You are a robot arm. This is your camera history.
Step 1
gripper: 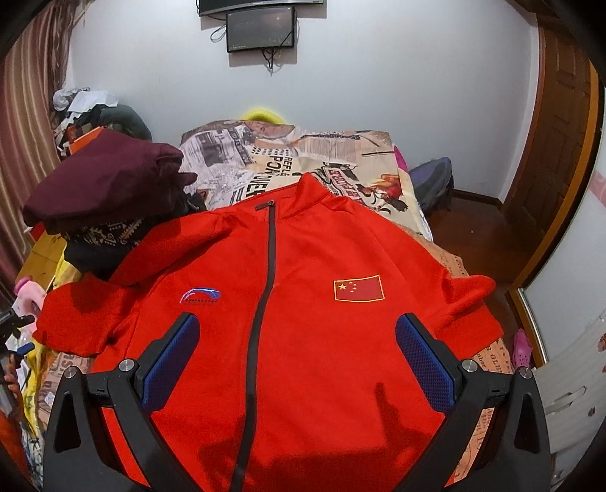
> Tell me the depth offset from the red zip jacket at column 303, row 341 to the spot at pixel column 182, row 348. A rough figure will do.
-12 cm
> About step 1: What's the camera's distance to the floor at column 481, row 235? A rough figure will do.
119 cm
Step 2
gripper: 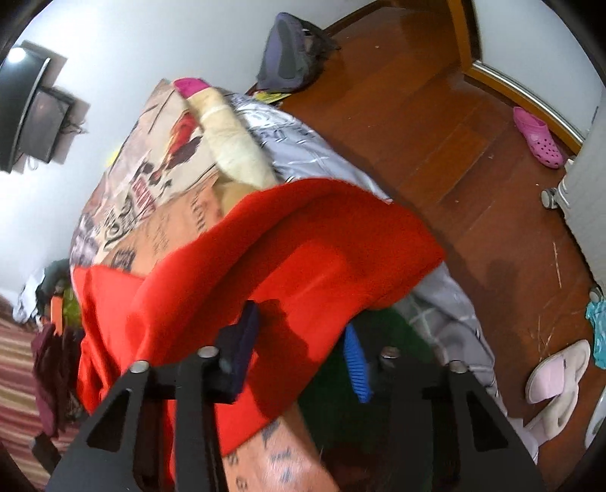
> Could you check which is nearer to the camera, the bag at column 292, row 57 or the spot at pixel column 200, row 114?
the spot at pixel column 200, row 114
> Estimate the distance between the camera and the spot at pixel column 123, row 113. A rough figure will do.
82 cm
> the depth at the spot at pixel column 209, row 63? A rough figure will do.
87 cm
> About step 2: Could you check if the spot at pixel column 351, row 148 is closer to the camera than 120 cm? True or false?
true
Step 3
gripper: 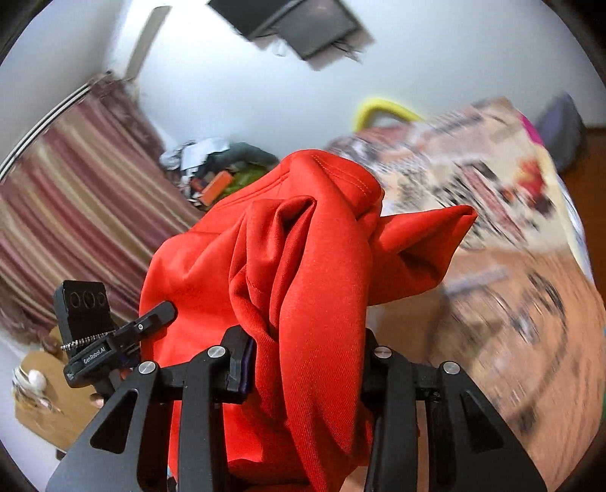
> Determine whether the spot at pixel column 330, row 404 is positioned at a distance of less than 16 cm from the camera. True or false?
true
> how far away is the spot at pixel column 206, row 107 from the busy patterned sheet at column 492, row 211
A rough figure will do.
179 cm
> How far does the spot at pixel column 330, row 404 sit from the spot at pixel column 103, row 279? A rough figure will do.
175 cm
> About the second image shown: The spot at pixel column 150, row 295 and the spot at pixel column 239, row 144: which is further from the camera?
the spot at pixel column 239, row 144
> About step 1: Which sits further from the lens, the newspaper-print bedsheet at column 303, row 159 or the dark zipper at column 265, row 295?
the newspaper-print bedsheet
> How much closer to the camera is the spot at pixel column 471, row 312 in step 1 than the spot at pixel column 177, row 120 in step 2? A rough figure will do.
16 cm
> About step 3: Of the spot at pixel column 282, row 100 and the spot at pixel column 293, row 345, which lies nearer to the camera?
the spot at pixel column 293, row 345
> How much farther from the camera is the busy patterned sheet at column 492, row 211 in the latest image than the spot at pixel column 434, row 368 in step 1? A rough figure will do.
25 cm
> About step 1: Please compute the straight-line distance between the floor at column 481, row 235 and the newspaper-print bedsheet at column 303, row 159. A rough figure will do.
135 cm
